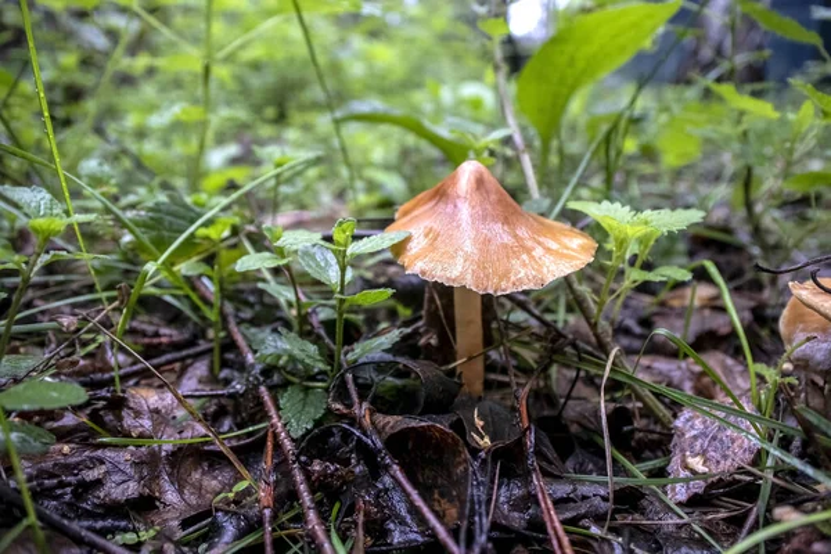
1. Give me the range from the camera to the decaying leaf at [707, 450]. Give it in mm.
The camera is 163 mm from the decaying leaf at [707, 450].
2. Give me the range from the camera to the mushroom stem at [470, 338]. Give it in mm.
The camera is 186 mm from the mushroom stem at [470, 338].
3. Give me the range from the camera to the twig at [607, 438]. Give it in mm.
The camera is 153 mm from the twig at [607, 438].
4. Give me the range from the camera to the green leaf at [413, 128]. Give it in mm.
The camera is 256 mm from the green leaf at [413, 128].
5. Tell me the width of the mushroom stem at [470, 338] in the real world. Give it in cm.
Around 0.7 cm, I'd say.
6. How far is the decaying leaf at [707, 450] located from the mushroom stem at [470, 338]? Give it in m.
I get 0.062 m.
